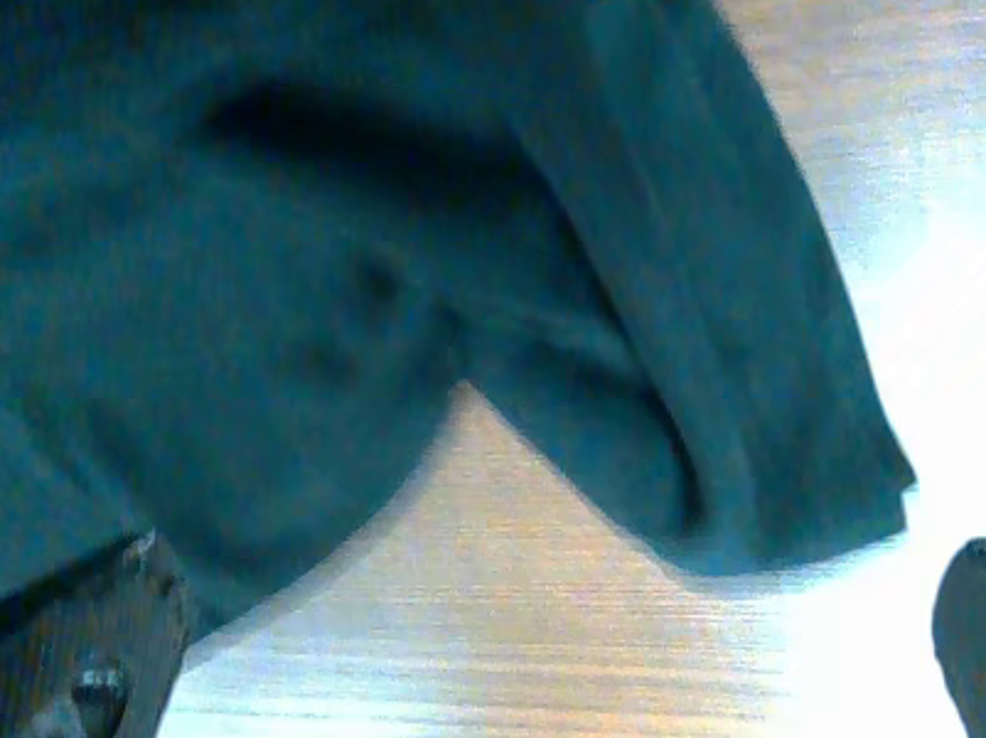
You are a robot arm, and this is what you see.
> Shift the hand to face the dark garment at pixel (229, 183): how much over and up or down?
left: 0.073 m, then up: 0.035 m
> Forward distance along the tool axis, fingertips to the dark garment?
0.103 m
